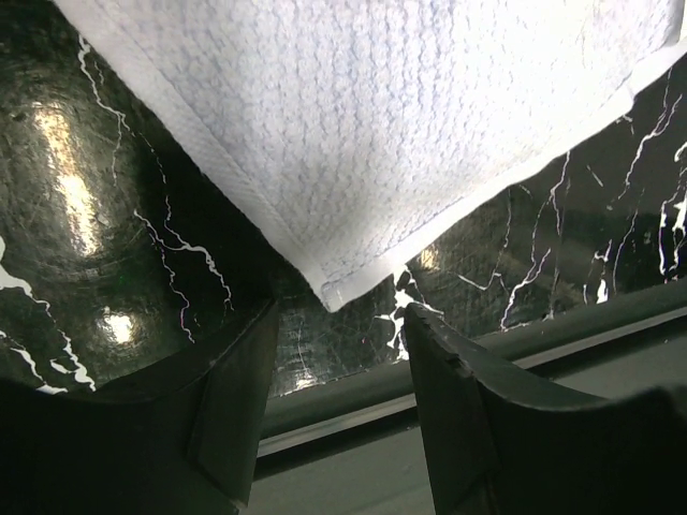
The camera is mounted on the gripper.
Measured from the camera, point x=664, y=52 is 16 centimetres away.
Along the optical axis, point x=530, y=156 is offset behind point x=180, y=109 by 4 centimetres.
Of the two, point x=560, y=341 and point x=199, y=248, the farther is point x=560, y=341.
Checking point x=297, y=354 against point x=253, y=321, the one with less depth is point x=253, y=321.
